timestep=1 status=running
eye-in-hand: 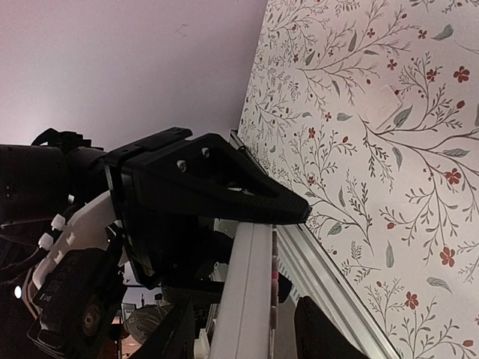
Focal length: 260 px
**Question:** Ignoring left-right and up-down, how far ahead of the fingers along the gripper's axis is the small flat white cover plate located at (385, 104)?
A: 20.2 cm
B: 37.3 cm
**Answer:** A

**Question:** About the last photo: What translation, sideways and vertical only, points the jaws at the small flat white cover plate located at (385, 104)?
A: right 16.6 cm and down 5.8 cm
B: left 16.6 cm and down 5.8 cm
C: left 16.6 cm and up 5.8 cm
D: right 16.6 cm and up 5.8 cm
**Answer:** D

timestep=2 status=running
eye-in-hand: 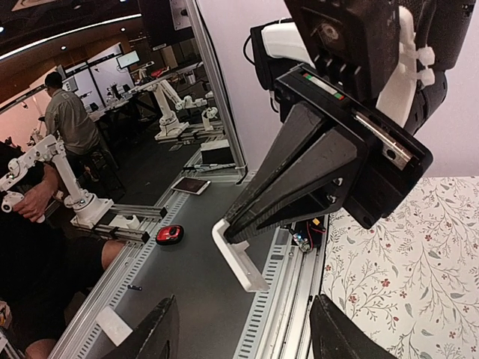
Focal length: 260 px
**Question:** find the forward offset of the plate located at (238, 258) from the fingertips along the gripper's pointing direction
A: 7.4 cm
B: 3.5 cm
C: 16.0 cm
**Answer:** B

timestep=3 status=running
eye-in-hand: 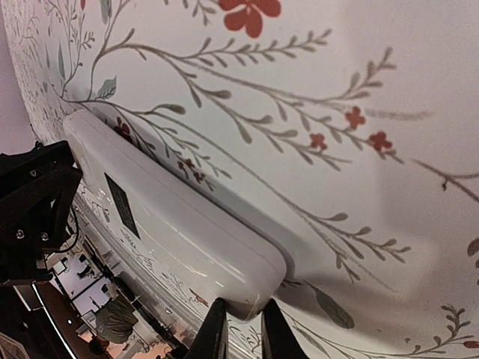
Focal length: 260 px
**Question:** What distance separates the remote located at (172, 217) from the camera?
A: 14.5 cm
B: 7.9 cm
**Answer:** B

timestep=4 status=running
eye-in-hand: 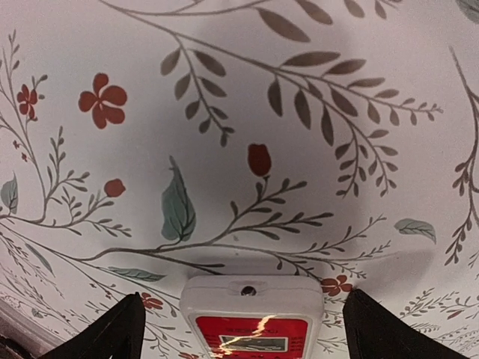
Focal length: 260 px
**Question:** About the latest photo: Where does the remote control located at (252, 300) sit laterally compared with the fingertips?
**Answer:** right 0.3 cm

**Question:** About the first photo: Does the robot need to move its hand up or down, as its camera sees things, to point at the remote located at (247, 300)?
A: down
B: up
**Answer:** B

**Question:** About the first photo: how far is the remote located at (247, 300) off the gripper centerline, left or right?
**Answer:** right 0.1 cm

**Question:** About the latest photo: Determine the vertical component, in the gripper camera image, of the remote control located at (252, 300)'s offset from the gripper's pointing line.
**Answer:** up 1.5 cm

